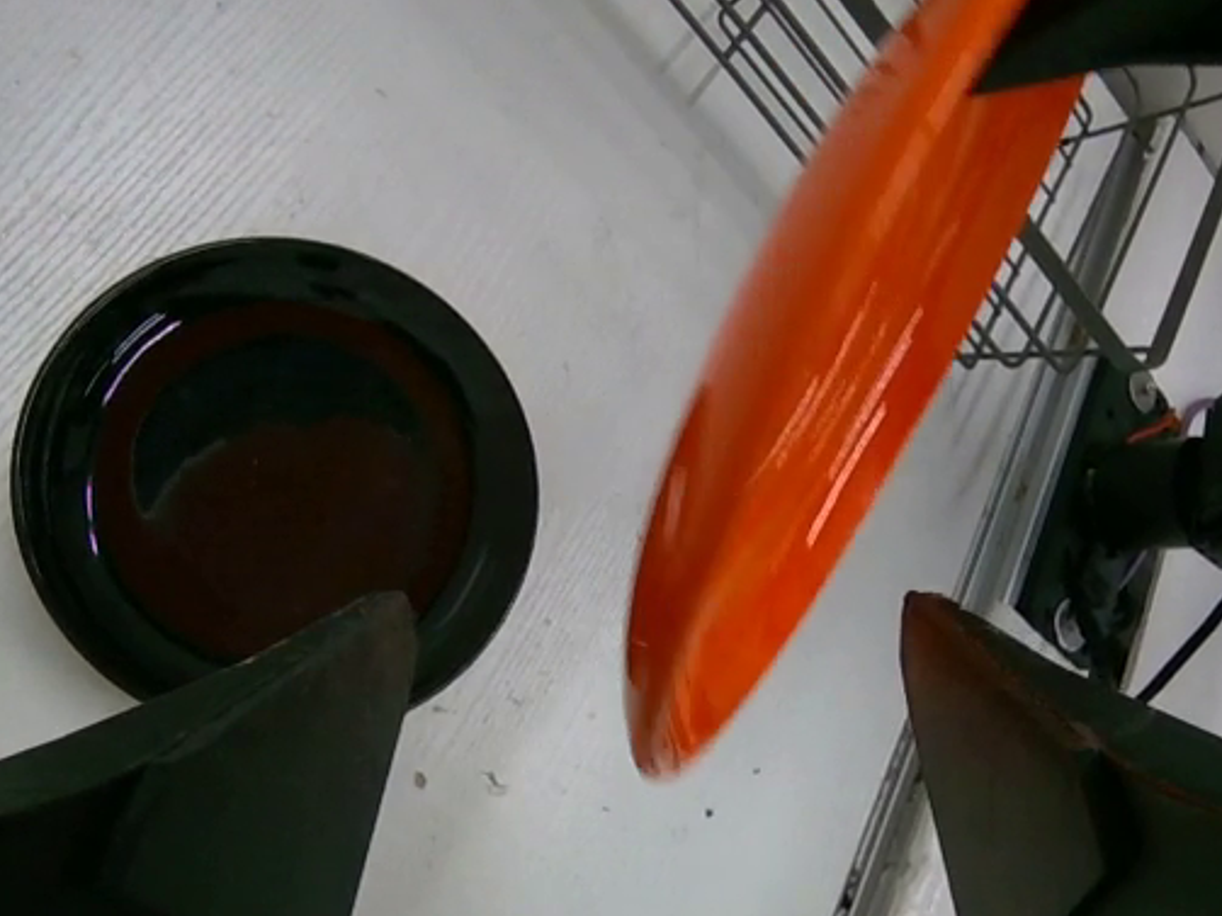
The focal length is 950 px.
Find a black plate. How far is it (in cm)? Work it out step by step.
Location: (268, 436)
Edges: (13, 462), (535, 476)
Size in the image = sqrt((535 - 13)^2 + (476 - 462)^2) = 522 px
Actual size ≈ 14.7 cm
Depth = focal length * actual size / size in the image = 950 * 14.7 / 522 = 26.8 cm
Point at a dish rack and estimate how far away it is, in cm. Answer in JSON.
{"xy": [790, 10], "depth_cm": 42.6}
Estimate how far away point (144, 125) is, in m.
0.288
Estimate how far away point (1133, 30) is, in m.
0.150
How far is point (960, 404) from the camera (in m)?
0.504
